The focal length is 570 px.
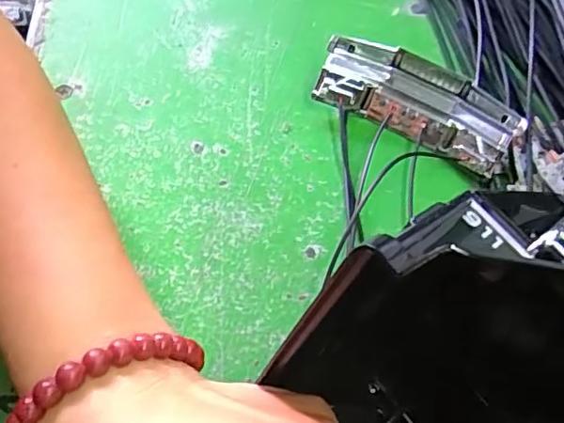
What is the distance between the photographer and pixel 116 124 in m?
0.287

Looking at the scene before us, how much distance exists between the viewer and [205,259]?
0.833 ft

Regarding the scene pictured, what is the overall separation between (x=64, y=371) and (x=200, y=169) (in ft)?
0.433

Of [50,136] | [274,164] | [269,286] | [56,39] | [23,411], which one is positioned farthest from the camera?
[56,39]

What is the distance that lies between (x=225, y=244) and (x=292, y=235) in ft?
0.102

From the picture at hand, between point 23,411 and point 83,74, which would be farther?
point 83,74

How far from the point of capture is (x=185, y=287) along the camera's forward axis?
249 mm

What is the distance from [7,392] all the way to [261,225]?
124mm

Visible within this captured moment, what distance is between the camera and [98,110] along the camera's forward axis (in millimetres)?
291

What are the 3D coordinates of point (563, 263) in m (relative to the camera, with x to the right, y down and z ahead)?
(0.089, 0.017, 0.182)

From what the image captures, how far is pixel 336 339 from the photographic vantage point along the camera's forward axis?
0.704 ft

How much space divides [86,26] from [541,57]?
246 millimetres

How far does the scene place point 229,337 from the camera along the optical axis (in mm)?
239

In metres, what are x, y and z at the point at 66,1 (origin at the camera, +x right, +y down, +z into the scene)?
(-0.122, -0.119, 0.324)

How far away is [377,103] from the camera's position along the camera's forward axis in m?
0.287

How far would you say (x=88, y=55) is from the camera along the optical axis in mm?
306

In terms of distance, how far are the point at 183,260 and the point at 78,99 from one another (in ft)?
0.355

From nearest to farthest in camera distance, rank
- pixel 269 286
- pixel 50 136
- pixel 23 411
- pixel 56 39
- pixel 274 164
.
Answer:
pixel 23 411 → pixel 50 136 → pixel 269 286 → pixel 274 164 → pixel 56 39

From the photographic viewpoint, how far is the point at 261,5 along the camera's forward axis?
326 mm

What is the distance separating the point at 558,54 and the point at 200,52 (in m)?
0.187

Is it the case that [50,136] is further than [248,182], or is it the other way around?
[248,182]

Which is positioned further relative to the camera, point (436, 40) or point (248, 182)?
point (436, 40)

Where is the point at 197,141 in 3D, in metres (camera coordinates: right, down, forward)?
(-0.041, -0.035, 0.282)
